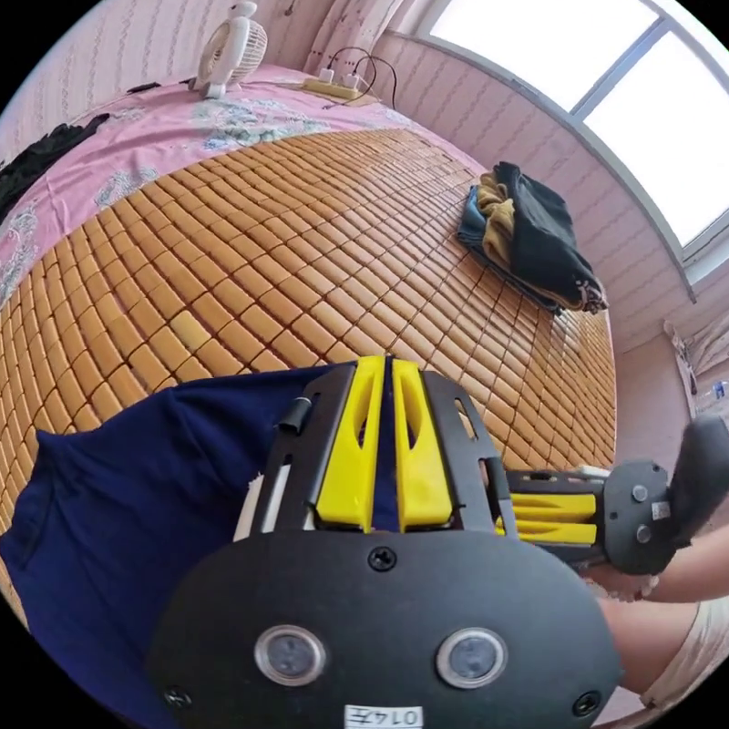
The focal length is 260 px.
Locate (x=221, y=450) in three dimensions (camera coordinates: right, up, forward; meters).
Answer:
(-0.120, -0.071, 0.193)

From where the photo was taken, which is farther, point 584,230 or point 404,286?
point 584,230

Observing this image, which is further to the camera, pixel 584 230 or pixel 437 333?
pixel 584 230

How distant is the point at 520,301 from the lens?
0.441 metres

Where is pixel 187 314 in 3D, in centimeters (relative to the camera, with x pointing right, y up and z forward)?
(-18.9, 5.1, 23.6)

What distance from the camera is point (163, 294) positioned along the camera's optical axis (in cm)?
23.4

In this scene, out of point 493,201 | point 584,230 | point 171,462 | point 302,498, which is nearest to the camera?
point 302,498

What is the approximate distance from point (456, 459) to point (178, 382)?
0.803ft

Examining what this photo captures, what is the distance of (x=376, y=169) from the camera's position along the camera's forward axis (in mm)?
478

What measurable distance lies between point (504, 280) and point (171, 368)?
0.550 metres

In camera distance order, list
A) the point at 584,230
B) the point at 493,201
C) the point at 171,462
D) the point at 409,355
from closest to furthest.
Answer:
the point at 171,462, the point at 409,355, the point at 493,201, the point at 584,230

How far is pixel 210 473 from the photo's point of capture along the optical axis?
0.183 metres

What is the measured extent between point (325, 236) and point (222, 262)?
0.147 metres

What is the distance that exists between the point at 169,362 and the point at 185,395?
0.155 ft

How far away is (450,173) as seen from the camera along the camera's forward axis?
24.09 inches

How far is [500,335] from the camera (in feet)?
1.233

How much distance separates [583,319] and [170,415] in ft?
2.833

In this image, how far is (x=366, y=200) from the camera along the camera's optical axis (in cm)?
40.8

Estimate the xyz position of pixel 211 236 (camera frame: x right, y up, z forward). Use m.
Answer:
(-0.203, 0.163, 0.281)

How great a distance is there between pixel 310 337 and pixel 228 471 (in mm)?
154

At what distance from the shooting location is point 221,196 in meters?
0.313

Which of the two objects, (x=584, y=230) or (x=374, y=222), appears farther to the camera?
(x=584, y=230)

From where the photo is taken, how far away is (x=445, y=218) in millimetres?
472
